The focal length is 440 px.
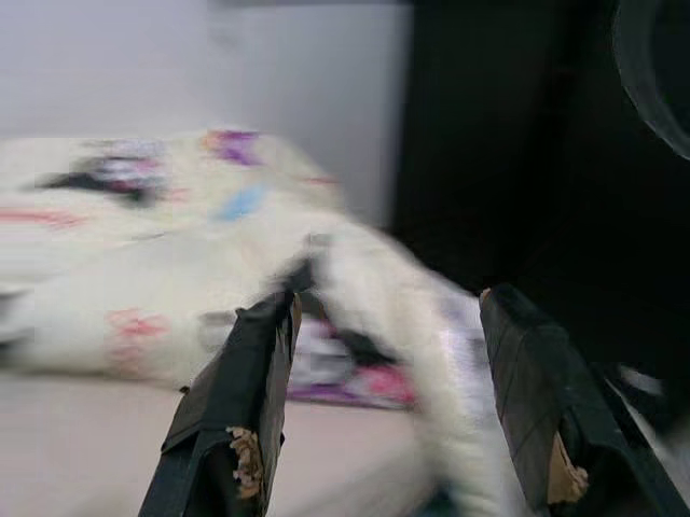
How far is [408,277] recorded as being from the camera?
19.73 inches

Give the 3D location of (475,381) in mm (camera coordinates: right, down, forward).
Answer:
(138, 137, 457)

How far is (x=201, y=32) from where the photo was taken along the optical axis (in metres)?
0.940

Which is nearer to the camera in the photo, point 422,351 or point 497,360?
point 497,360

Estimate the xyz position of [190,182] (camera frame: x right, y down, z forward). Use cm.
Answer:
(-29.4, -13.2, 82.9)

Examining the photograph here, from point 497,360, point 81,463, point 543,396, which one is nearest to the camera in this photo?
point 543,396

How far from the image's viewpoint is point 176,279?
52.5cm

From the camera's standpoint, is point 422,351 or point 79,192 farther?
point 79,192

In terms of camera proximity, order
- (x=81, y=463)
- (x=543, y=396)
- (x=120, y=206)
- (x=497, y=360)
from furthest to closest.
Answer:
(x=120, y=206) > (x=81, y=463) > (x=497, y=360) > (x=543, y=396)

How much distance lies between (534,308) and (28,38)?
104.6 centimetres

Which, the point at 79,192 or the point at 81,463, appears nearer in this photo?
the point at 81,463

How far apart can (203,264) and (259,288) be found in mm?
91

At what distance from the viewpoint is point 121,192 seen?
2.599 ft

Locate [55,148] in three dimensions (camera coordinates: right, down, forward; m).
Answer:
(-0.562, -0.201, 0.842)

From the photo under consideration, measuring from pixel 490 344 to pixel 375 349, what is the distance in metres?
0.397

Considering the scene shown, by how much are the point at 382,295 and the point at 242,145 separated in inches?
21.85

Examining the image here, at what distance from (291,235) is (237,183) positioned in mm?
311

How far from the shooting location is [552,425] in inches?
2.62

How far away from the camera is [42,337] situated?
18.69 inches

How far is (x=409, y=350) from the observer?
477mm

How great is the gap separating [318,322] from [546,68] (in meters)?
0.731

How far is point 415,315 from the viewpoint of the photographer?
0.480m

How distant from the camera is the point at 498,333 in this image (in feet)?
0.304
